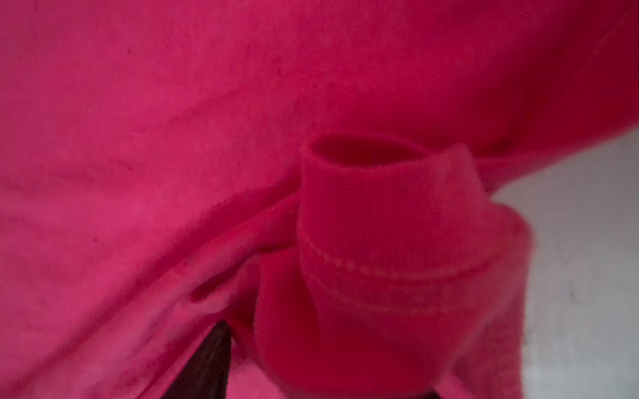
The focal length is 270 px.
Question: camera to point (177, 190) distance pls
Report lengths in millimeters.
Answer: about 94 millimeters

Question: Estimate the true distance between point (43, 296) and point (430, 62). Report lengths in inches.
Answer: about 6.9 inches

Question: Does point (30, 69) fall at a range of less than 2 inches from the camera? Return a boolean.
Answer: false

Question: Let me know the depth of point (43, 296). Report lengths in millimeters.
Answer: about 109 millimeters

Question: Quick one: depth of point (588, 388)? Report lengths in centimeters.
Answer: about 9.8 centimeters

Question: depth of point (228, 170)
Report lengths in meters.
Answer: about 0.091 meters

